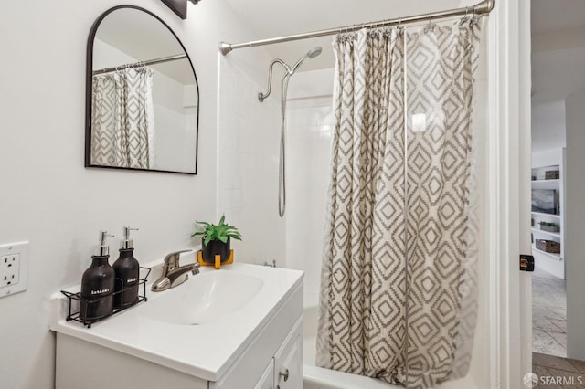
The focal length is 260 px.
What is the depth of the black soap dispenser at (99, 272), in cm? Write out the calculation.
Opposite edges: (101, 231), (94, 321)
Actual size: about 23.6 cm
Apparent size = sqrt((101 - 94)^2 + (321 - 231)^2) = 90 px
Depth = focal length * actual size / apparent size = 260 * 23.6 / 90 = 68.2 cm
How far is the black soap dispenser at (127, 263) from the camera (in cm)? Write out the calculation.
Opposite edges: (124, 226), (126, 308)
Actual size: about 23.9 cm
Apparent size = sqrt((126 - 124)^2 + (308 - 226)^2) = 82 px
Depth = focal length * actual size / apparent size = 260 * 23.9 / 82 = 75.8 cm
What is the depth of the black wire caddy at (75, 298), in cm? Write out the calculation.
Opposite edges: (62, 295), (151, 268)
Actual size: about 24.6 cm
Apparent size = sqrt((151 - 62)^2 + (295 - 268)^2) = 93 px
Depth = focal length * actual size / apparent size = 260 * 24.6 / 93 = 68.8 cm
